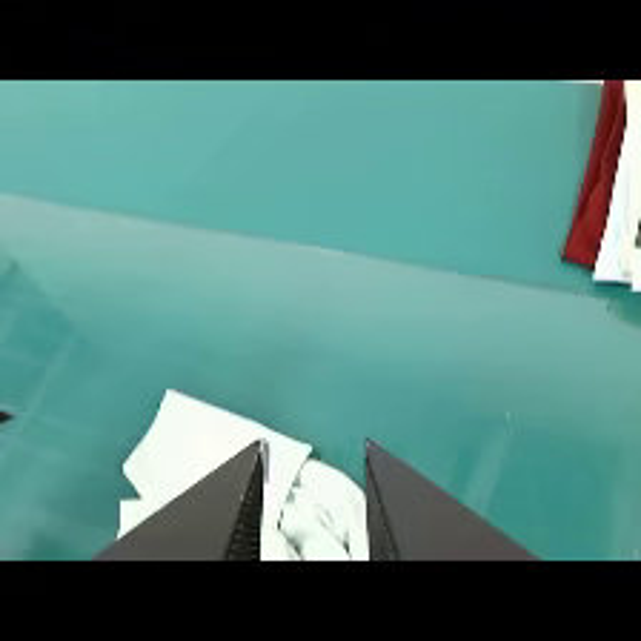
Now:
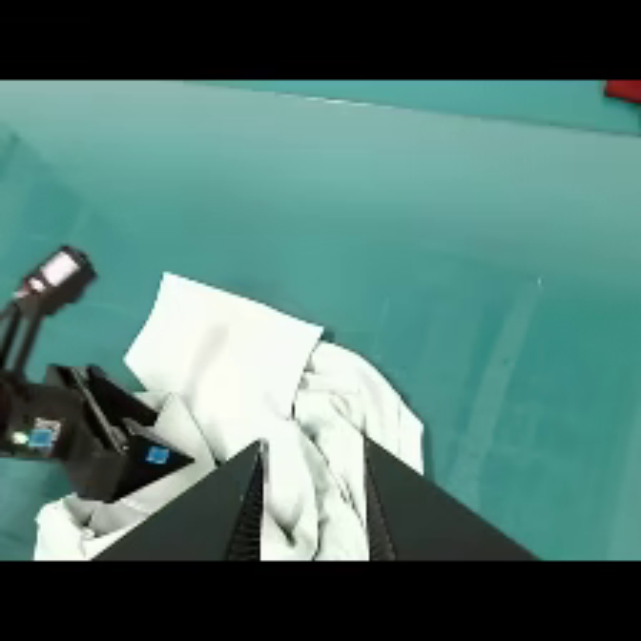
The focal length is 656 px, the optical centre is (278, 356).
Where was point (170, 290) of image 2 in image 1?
[171, 404]
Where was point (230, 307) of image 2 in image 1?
[226, 423]
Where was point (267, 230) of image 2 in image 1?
[264, 356]
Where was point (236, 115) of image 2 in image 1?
[241, 257]
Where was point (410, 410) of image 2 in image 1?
hidden
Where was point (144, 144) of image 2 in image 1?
[158, 276]
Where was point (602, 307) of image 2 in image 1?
[562, 440]
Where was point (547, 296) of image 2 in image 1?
[514, 428]
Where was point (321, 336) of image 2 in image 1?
[310, 454]
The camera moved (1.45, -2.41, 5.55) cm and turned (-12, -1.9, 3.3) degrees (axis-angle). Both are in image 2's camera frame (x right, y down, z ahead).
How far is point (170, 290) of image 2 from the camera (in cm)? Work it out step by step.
Same point in image 1: (171, 404)
Lens distortion: small
With the camera's turn undone = (171, 404) rotated by (12, 1.9, -3.3) degrees = (192, 272)
Shift in x = 192 - 170 = 22 px
Pixels from centre = 192 - 278 = -86 px
Depth = (focal length × move right - pixels from centre × move ahead) / shift = (656 × 1.45 - (-86) × 5.55) / 22 = (951.2 - (-477.3)) / 22 = 1428.5 / 22 = 64.9 cm
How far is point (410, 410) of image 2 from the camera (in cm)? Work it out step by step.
Same point in image 1: hidden, so can't triangulate
Estimated depth ≈ 57.4 cm
